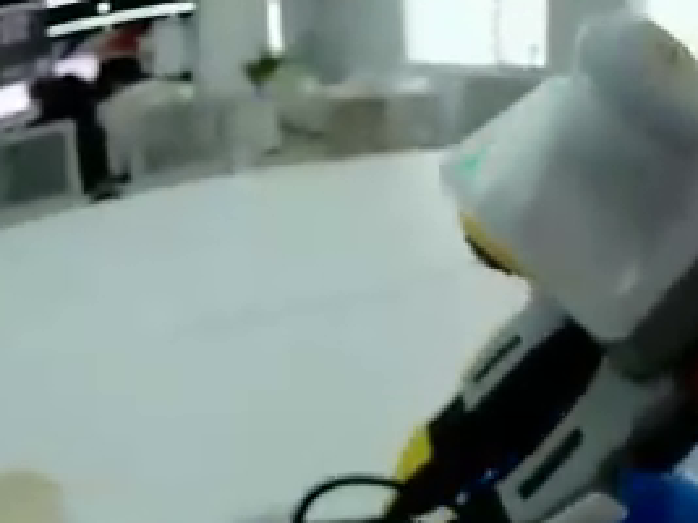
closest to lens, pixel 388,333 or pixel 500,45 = Pixel 388,333
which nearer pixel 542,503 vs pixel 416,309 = Pixel 542,503
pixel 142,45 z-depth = 529.3 cm
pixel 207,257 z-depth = 59.8 cm
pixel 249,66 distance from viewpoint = 350.5 cm
